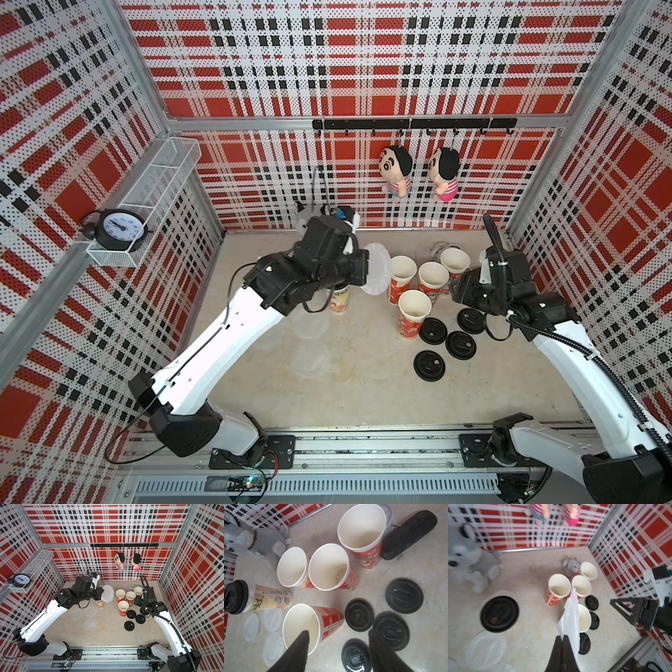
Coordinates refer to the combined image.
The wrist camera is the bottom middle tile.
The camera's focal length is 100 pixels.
- required lateral move for the cream cup at pixel (269, 598): left
- the cream cup at pixel (269, 598) forward distance from tips along the gripper's axis: 21 cm
